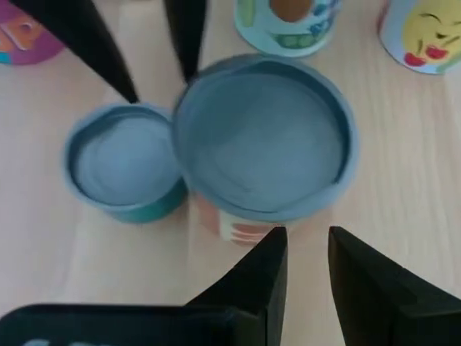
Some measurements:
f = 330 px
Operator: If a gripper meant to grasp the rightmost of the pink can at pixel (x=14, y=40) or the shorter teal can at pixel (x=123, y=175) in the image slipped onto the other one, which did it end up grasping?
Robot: The pink can.
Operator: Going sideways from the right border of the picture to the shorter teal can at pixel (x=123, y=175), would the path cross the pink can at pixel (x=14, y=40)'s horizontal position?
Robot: No.
